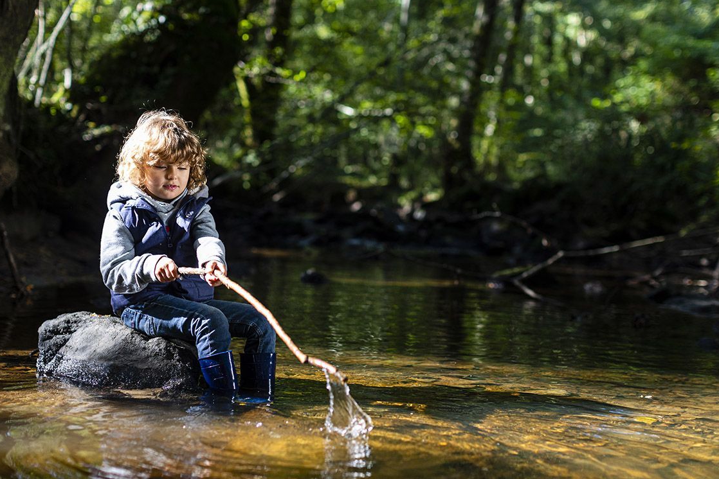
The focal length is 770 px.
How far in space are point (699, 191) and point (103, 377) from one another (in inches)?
569

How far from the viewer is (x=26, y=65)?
32.1ft

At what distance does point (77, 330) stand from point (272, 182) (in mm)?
10706

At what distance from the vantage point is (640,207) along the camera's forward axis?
1883 centimetres

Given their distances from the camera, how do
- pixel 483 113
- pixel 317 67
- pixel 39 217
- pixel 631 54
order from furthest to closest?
pixel 631 54 → pixel 483 113 → pixel 317 67 → pixel 39 217

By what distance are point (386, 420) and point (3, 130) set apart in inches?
192

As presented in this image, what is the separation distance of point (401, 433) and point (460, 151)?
2150 cm

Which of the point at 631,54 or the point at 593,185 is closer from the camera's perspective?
the point at 593,185

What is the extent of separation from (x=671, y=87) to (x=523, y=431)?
850 inches

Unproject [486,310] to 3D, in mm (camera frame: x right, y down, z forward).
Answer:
(1449, 811, 8827)

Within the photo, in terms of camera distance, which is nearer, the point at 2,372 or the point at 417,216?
the point at 2,372

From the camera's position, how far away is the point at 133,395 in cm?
406

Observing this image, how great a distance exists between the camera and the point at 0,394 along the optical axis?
12.8ft

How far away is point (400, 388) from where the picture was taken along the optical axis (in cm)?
470

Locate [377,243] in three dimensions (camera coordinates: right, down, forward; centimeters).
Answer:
(42, 8, 1822)

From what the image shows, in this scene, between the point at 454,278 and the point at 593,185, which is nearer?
the point at 454,278

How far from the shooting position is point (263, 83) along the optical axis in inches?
587

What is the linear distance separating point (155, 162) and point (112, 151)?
7.29 m

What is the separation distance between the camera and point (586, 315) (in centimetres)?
862

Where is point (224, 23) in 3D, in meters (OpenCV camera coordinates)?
(-2.04, -3.25, 11.60)

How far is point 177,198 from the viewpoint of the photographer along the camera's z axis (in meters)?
4.41

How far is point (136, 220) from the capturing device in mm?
4244

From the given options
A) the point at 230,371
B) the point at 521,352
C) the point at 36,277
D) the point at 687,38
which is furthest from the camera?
the point at 687,38
